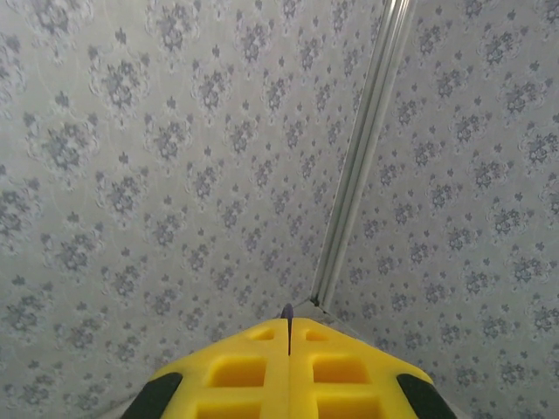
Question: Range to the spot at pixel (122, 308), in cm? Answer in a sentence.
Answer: The z-distance from the camera to the spot at pixel (122, 308) is 48.3 cm.

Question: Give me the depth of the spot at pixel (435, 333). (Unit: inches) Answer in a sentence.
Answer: Along the camera's viewing axis, the spot at pixel (435, 333) is 27.8 in out.

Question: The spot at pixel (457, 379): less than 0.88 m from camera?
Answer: Yep

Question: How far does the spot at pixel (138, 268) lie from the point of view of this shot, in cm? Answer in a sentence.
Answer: From the lens, the spot at pixel (138, 268) is about 47.5 cm away.

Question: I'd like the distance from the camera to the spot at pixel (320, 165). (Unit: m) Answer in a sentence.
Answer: The estimated depth of the spot at pixel (320, 165) from the camera is 0.685 m.

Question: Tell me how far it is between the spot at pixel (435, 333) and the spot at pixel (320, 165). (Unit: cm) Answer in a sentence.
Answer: Going straight from the spot at pixel (435, 333) to the spot at pixel (320, 165) covers 42.1 cm.

